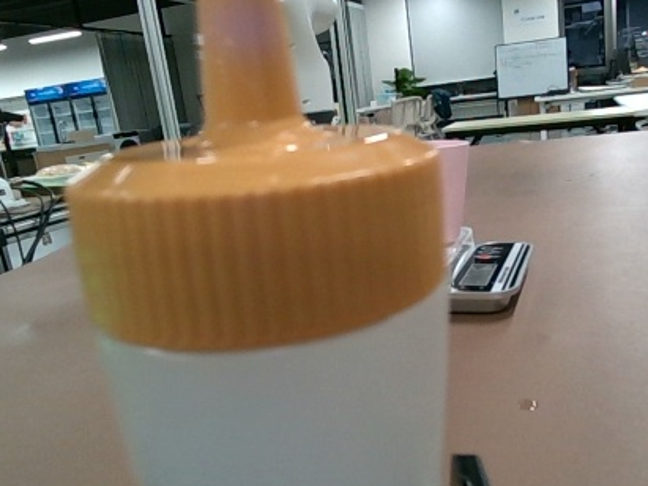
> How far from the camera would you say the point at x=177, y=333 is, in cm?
8.0
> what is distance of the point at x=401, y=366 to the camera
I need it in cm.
8.8
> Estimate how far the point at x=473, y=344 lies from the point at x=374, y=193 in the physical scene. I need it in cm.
33.9
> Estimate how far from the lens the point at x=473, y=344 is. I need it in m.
0.396
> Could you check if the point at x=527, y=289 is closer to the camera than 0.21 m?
no
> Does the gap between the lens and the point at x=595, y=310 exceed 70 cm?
no
